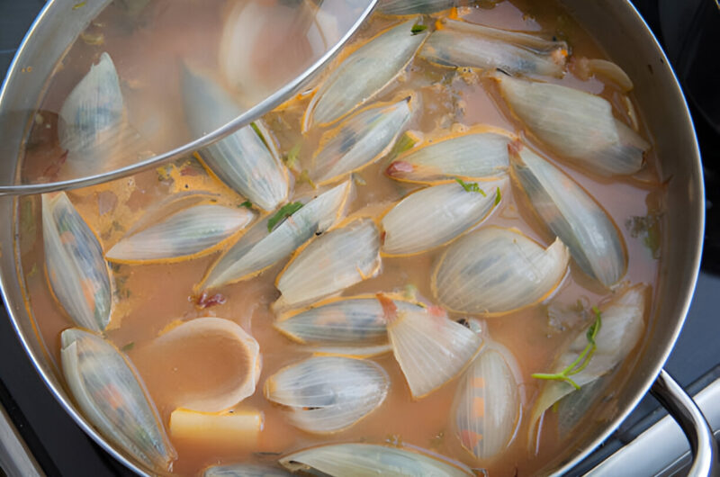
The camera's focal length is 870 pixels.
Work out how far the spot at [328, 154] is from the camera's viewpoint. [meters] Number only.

0.353

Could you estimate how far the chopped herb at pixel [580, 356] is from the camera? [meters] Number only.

0.333

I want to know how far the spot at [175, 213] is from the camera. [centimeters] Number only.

34.7

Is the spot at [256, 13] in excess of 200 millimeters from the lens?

Yes.

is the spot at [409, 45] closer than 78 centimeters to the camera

Yes.

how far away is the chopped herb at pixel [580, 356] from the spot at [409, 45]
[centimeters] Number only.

14.5

